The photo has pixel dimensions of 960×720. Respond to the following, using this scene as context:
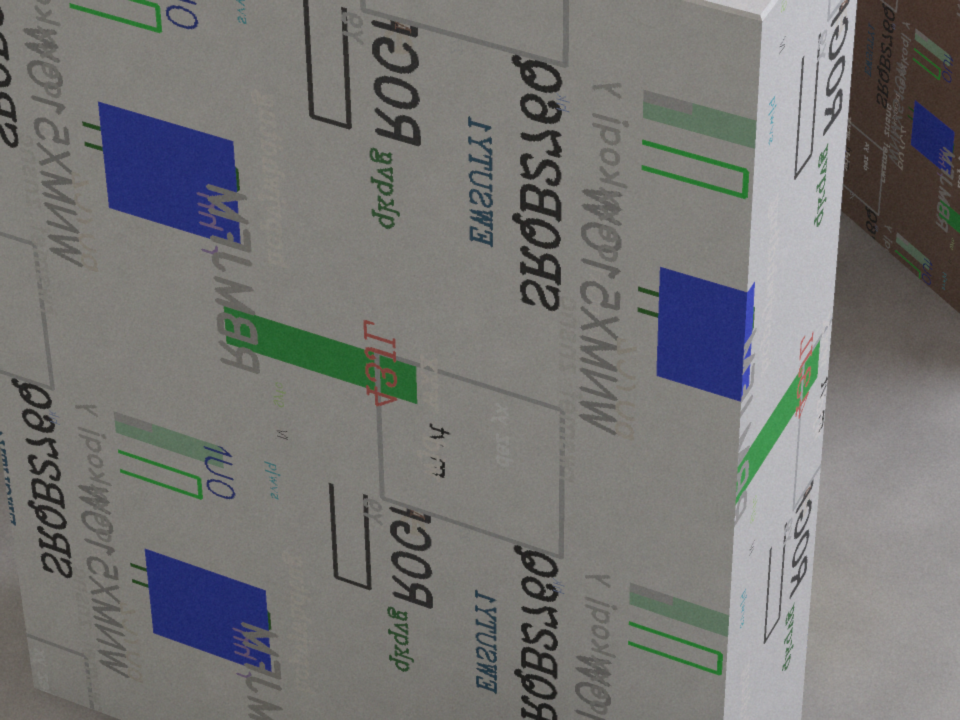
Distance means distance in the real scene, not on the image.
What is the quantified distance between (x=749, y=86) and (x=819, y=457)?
154 mm

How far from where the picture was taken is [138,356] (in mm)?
790

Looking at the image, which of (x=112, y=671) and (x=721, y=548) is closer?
(x=721, y=548)

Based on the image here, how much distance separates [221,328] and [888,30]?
303mm

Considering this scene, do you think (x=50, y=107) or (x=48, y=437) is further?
(x=48, y=437)

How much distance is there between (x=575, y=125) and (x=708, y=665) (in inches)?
5.87

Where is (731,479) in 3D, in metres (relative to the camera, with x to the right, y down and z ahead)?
(0.056, 0.027, 0.723)

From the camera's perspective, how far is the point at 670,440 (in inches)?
28.53

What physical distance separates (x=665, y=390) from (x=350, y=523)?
10.9cm

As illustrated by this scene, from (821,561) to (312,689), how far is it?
0.558ft

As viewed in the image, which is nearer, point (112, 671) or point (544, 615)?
point (544, 615)

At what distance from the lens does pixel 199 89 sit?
2.383 ft

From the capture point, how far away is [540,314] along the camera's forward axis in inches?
28.34

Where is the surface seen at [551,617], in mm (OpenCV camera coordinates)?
(17, 62, 778)

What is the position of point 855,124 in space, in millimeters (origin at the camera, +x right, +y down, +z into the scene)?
(118, -74, 1027)

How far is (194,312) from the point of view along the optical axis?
0.771 meters

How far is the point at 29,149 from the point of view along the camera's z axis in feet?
2.506

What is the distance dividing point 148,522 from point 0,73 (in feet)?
0.437

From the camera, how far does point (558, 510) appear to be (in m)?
0.755

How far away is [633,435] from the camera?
2.392 feet

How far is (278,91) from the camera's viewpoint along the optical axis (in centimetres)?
71.6
